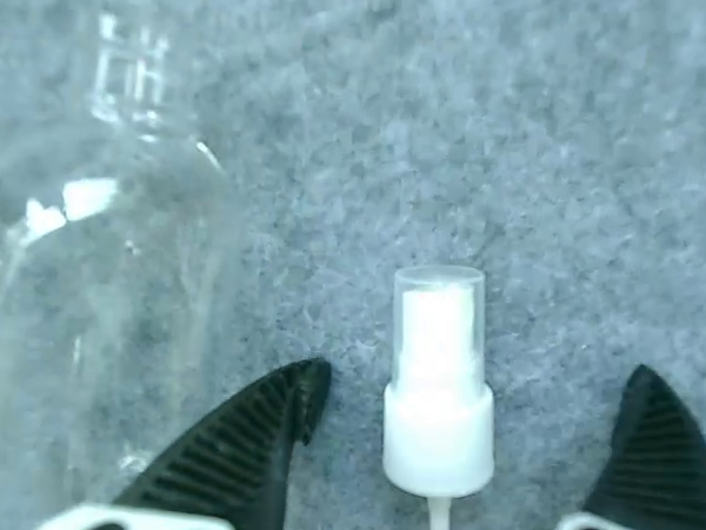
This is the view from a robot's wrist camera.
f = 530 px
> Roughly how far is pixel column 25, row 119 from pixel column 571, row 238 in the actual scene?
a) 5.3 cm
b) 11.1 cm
b) 11.1 cm
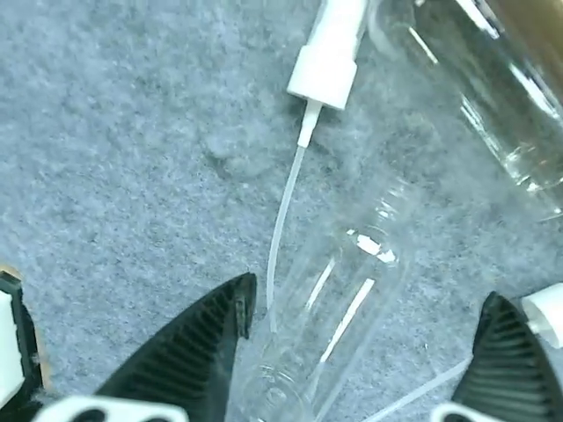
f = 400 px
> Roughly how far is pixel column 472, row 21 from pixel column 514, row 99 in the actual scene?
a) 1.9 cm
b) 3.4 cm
b) 3.4 cm
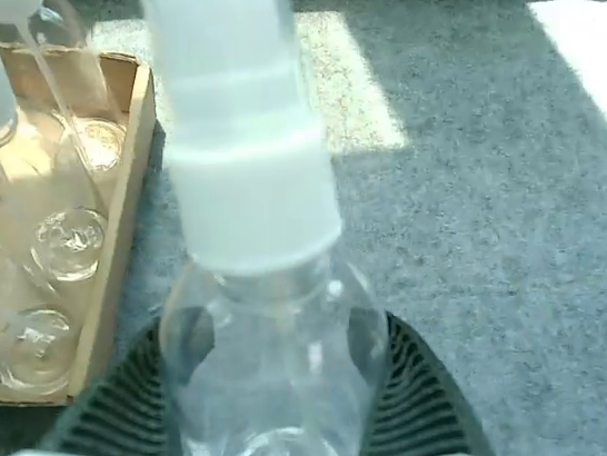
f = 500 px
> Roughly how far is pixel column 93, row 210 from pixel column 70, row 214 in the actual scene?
1.1 cm
